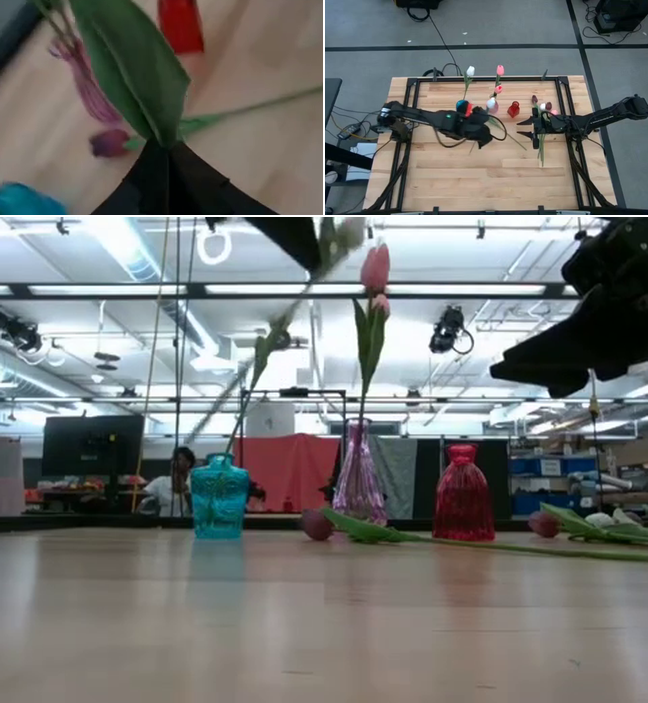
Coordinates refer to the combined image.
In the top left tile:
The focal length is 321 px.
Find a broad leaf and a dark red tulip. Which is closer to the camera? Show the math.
Broad leaf: at (157, 123), depth: about 10.3 cm
Dark red tulip: at (110, 141), depth: about 36.9 cm
Depths: 10.3 < 36.9
Answer: broad leaf
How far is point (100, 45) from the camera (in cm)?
10.0
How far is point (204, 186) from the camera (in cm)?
7.2
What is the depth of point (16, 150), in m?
0.423
